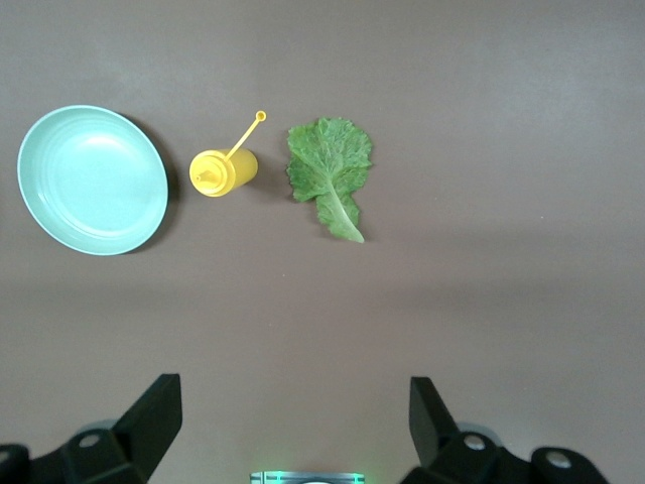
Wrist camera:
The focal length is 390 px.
Please tell me how far I should go up or down in the tool frame to center on the leaf. Give it in inches.
Up 5 inches.
In this picture, the leaf is left of the gripper or right?
Right.
10 inches forward along the gripper axis — would that still leave it short of the leaf?
Yes.
